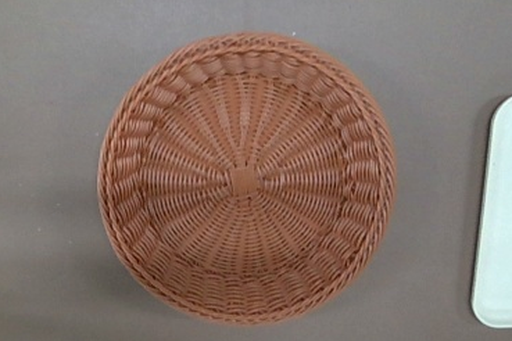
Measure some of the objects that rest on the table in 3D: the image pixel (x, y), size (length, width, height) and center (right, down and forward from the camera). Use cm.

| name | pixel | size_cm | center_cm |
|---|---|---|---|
| round wicker basket | [246, 178] | [28.3, 28.3, 5.9] | [-1.2, 1.3, 55.7] |

